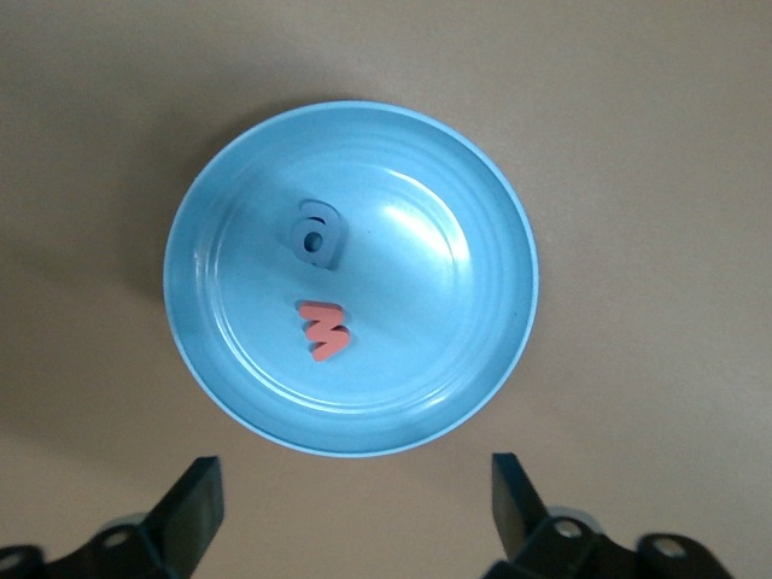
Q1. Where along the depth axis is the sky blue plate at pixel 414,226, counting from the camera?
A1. 25.7 cm

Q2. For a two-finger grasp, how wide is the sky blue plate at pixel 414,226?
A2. 19.3 cm

